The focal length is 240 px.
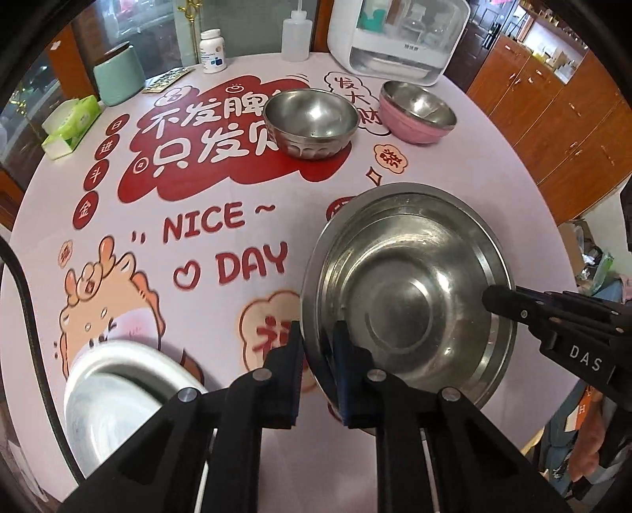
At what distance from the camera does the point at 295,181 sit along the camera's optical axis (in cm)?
26.4

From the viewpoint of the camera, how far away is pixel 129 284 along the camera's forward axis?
200 millimetres

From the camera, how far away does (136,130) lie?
0.907ft

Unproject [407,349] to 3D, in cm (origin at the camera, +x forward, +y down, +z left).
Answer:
(15.9, 5.9, -6.7)

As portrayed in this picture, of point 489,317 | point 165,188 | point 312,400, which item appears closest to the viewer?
point 489,317

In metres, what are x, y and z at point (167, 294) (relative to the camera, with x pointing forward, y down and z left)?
(0.204, 0.026, 0.142)

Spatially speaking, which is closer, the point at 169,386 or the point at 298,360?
the point at 298,360

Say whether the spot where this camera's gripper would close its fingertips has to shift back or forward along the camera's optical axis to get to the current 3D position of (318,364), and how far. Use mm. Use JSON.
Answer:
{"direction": "back", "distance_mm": 26}

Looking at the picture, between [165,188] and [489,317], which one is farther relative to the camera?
[165,188]

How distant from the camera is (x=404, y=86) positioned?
0.922 ft

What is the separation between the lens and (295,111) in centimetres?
25.3

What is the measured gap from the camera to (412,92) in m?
0.29

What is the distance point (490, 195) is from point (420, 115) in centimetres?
17.3

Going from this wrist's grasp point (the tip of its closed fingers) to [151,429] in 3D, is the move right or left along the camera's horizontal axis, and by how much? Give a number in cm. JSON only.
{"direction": "left", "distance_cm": 4.8}

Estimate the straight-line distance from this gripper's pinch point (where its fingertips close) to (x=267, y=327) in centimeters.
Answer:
8.8

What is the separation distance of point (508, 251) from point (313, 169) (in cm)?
30.4

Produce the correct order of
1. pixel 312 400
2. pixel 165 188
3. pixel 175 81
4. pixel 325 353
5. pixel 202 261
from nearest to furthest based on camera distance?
pixel 325 353, pixel 312 400, pixel 202 261, pixel 165 188, pixel 175 81

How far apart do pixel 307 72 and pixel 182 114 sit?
10.14 inches

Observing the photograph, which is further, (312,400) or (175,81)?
(175,81)

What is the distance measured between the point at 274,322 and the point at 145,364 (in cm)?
12.6

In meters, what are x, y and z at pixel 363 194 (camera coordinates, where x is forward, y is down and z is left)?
(0.129, -0.041, -0.028)

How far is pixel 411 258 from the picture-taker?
169mm

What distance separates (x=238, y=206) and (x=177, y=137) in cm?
17.4

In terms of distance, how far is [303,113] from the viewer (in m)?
0.26

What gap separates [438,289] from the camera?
16.7 cm

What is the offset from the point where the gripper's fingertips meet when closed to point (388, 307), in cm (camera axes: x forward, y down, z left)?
(3.4, -0.7, -5.3)

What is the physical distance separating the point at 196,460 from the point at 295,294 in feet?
0.58
